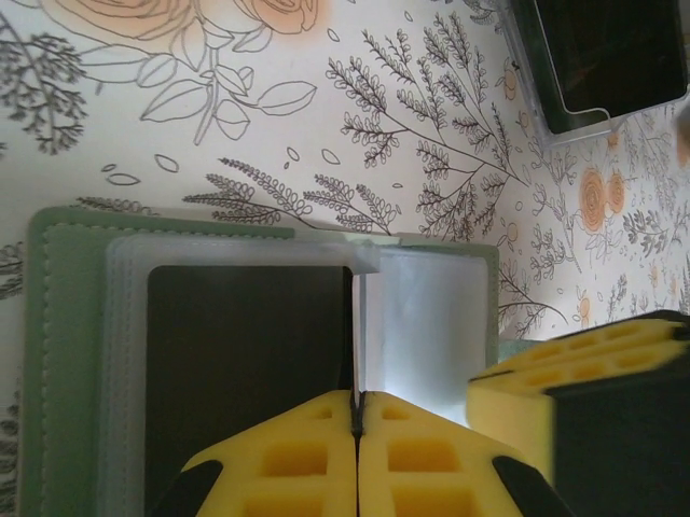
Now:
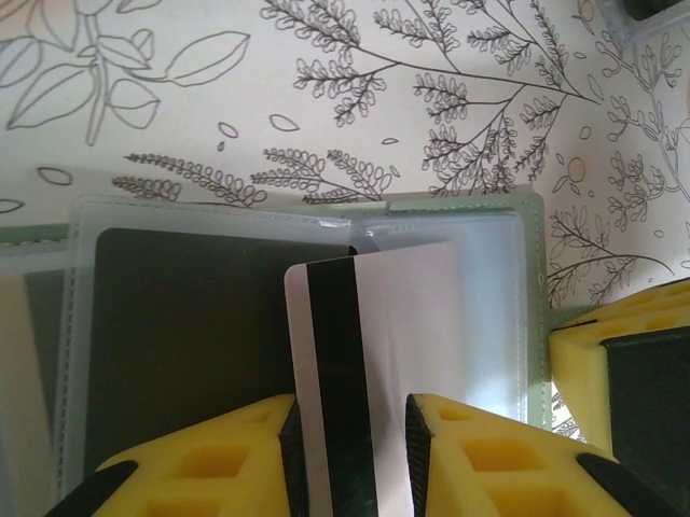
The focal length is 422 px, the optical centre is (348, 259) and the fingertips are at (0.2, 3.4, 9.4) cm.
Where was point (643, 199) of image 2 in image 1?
[551, 263]
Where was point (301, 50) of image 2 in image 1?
[348, 106]
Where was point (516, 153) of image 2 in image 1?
[476, 212]
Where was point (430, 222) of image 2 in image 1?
[427, 259]
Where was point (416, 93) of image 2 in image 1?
[417, 153]
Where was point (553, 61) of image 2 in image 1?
[502, 150]
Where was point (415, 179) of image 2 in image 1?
[411, 218]
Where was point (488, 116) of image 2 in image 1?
[461, 181]
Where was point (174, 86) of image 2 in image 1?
[261, 113]
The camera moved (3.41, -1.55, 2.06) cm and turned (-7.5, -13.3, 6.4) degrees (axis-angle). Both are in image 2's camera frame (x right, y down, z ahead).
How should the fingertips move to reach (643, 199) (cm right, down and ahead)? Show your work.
Match in image 1: (551, 263)
Lens distortion: small
Without the rotation = (551, 263) rotated by (7.5, 13.3, -6.4) degrees = (689, 171)
Parallax in x = 689 - 643 = 46 px
Pixels from centre = 689 - 348 = 341 px
Depth = (focal length * move right - pixels from centre * move ahead) / parallax = (422 * 3.41 - 341 * 2.06) / 46 = (1439.02 - 702.46) / 46 = 736.56 / 46 = 16.0 cm
Right of the camera = (x - centre x) * depth / focal length = (643 - 348) * 16.0 / 422 = 11.2 cm
Down from the camera = (y - centre y) * depth / focal length = (199 - 259) * 16.0 / 422 = -2.3 cm
From the fingertips = (right, down, depth) - fingertips = (11.2, -2.3, 16.0) - (0.2, 3.4, 9.4) = (11.0, -5.7, 6.6) cm
Between the fingers? no
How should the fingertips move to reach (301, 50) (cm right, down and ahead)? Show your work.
Match in image 1: (348, 106)
Lens distortion: small
Without the rotation = (348, 106) rotated by (7.5, 13.3, -6.4) degrees = (429, 31)
Parallax in x = 429 - 301 = 128 px
Pixels from centre = 429 - 348 = 81 px
Depth = (focal length * move right - pixels from centre * move ahead) / parallax = (422 * 3.41 - 81 * 2.06) / 128 = (1439.02 - 166.86) / 128 = 1272.16 / 128 = 9.9 cm
Right of the camera = (x - centre x) * depth / focal length = (301 - 348) * 9.9 / 422 = -1.1 cm
Down from the camera = (y - centre y) * depth / focal length = (50 - 259) * 9.9 / 422 = -4.9 cm
From the fingertips = (right, down, depth) - fingertips = (-1.1, -4.9, 9.9) - (0.2, 3.4, 9.4) = (-1.3, -8.3, 0.5) cm
Between the fingers? no
